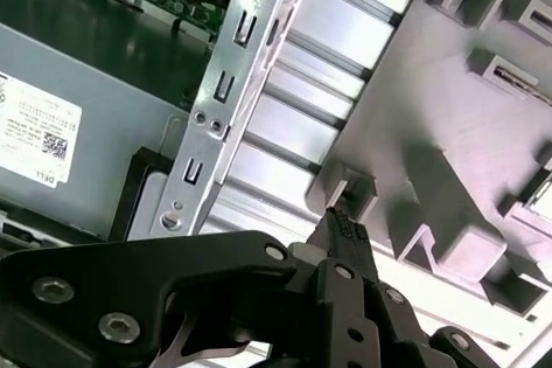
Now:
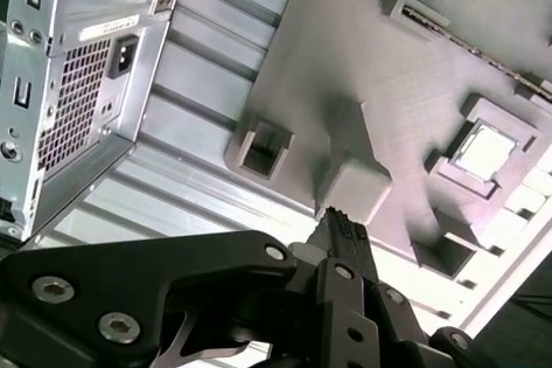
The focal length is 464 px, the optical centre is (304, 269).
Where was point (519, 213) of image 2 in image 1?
out of view
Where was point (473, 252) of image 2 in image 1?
[544, 292]
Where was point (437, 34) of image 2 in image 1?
[523, 91]
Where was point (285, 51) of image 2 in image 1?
[373, 104]
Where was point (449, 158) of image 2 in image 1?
[524, 202]
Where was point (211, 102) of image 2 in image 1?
[298, 148]
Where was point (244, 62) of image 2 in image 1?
[333, 112]
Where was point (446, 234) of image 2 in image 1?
[520, 274]
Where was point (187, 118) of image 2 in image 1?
[273, 163]
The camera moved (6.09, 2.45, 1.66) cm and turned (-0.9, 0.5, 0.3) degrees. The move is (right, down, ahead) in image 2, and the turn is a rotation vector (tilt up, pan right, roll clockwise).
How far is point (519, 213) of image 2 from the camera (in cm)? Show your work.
Same point in image 1: out of view, so can't triangulate
Estimated depth ≈ 39.0 cm
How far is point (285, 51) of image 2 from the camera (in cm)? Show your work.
Same point in image 1: (373, 104)
Lens distortion: small
Without the rotation = (373, 104) rotated by (0.9, -0.5, -0.3) degrees = (368, 96)
Shift in x = 368 - 285 = 83 px
Pixels from centre = 368 - 304 = 64 px
Depth = (focal length · move right - pixels from centre · move ahead) / shift = (464 · 6.09 - 64 · 1.66) / 83 = (2825.76 - 106.24) / 83 = 2719.52 / 83 = 32.8 cm
